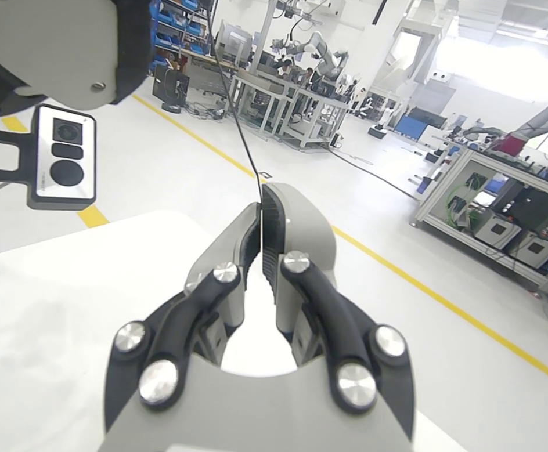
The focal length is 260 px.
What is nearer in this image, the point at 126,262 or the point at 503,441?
the point at 126,262

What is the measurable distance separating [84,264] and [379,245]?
226.0 centimetres

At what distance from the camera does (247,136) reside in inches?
135.65

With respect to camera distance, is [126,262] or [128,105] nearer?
[126,262]

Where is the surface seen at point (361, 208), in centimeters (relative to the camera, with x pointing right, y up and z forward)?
(94.2, 21.4, 284.4)

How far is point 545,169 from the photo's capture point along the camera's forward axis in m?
2.671

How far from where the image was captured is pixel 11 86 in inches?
3.06

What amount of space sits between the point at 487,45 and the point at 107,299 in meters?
7.836

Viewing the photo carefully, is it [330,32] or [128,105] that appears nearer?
[128,105]

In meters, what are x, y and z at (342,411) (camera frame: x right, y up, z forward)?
(0.014, -0.037, 0.058)

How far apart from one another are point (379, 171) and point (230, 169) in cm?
307.3

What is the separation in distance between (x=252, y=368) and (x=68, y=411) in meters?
0.191

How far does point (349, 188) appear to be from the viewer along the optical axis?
323.7cm

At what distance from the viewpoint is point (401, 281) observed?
1.952 metres

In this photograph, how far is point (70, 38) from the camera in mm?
73

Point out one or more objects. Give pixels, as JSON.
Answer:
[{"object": "strap", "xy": [229, 88]}]

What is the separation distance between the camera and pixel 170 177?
1.935 meters

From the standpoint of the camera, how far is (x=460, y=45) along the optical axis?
5.532m
